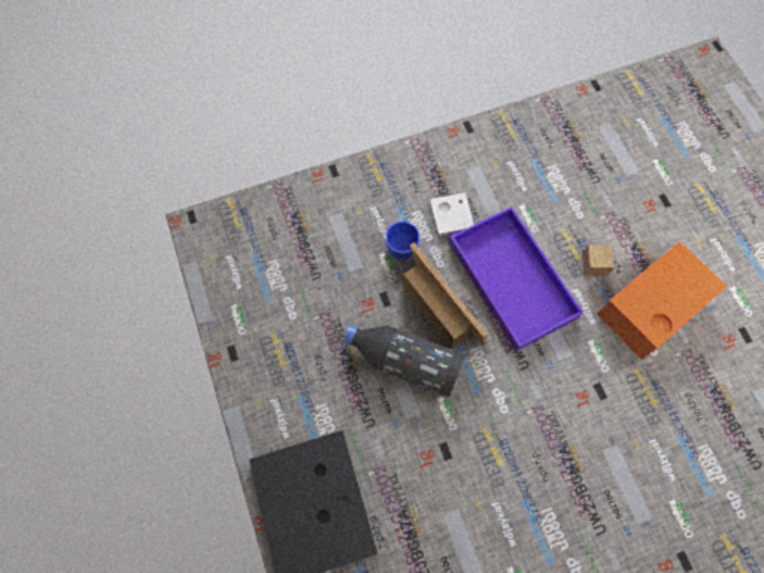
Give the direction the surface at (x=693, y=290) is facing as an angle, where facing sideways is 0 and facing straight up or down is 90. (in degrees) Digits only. 90
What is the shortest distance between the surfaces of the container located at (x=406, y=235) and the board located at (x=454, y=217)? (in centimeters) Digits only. 4
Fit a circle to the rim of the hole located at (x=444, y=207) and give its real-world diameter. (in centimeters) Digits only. 2
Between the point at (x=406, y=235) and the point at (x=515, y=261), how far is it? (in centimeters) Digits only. 18
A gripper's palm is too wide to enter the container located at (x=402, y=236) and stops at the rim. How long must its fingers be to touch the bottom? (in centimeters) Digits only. 4
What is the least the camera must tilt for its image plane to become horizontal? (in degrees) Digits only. 21
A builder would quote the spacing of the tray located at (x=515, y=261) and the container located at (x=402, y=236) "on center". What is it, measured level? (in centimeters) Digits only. 19
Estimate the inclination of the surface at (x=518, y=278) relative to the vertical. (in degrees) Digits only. 90
